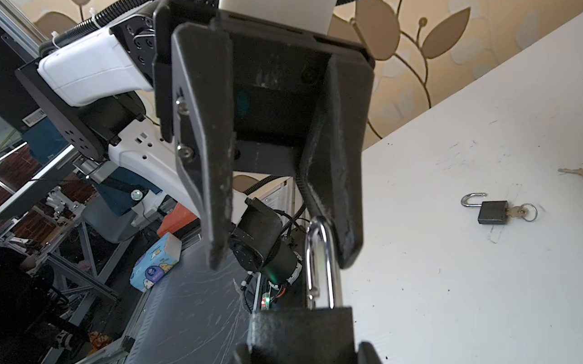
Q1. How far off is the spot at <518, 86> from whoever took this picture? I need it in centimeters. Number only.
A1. 50.9

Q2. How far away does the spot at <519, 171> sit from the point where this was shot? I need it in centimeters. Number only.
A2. 39.8

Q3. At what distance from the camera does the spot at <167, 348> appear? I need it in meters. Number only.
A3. 0.634

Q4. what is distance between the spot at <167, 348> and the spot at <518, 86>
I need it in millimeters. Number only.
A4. 812

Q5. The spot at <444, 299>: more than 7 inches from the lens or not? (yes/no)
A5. Yes

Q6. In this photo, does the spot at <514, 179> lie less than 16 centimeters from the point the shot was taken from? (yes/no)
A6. No

